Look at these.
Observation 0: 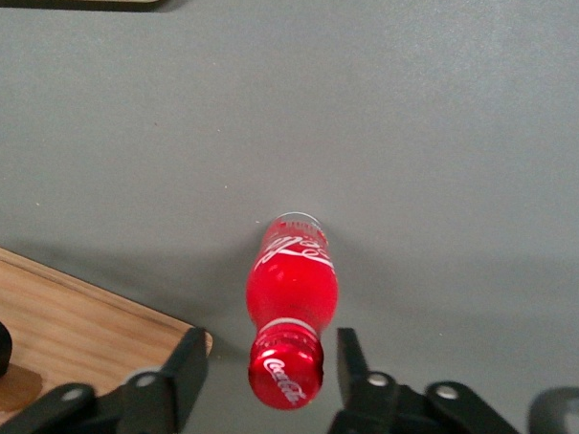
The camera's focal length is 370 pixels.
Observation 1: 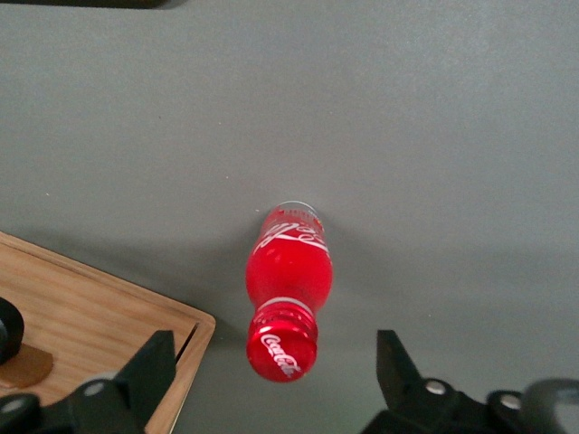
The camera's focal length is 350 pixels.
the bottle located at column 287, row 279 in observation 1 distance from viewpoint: 18 centimeters
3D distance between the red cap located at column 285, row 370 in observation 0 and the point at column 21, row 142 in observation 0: 30 centimeters
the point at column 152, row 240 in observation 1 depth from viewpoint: 32 centimeters
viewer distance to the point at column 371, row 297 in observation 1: 33 centimeters
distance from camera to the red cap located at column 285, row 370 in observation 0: 13 centimeters
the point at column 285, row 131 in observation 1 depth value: 30 centimeters
